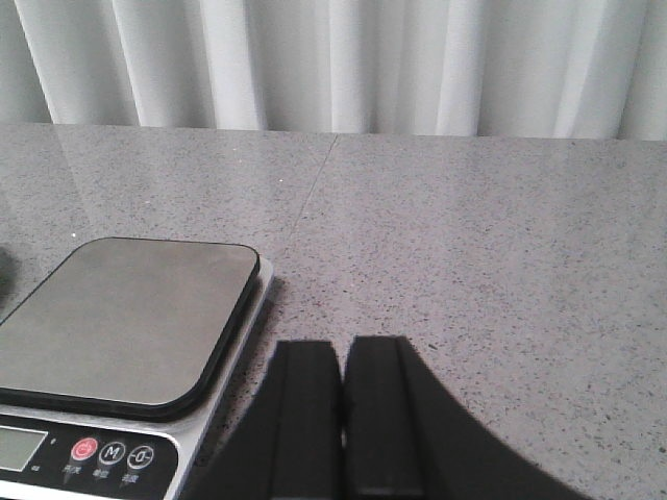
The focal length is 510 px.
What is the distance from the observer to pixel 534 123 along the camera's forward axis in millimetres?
626

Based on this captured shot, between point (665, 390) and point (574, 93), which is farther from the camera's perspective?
point (574, 93)

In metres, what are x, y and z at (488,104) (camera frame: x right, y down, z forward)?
(0.190, -0.160, 0.620)

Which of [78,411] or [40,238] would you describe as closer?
[78,411]

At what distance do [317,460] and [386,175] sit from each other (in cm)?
48.3

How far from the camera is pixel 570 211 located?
1.524ft

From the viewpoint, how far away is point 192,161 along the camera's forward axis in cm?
58.6

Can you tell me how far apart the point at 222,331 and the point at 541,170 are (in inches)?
15.42

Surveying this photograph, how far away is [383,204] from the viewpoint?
1.606 ft

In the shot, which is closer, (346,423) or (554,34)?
(346,423)

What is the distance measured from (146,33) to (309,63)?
20.0 cm

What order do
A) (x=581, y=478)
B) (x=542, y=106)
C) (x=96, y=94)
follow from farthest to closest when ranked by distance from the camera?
1. (x=96, y=94)
2. (x=542, y=106)
3. (x=581, y=478)

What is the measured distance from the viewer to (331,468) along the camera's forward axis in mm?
71

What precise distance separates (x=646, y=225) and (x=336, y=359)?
43.5 centimetres

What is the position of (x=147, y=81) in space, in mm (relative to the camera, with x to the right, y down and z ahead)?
(-233, -199, 659)

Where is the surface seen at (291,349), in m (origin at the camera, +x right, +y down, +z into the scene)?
(-0.008, 0.023, 0.105)

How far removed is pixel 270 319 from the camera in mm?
357

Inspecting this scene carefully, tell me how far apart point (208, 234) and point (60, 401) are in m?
0.21

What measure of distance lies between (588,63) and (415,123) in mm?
199

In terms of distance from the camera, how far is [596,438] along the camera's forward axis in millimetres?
270

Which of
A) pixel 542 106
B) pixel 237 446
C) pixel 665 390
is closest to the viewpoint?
pixel 237 446

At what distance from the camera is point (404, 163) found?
1.862 ft

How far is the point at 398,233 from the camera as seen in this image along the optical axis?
1.457ft
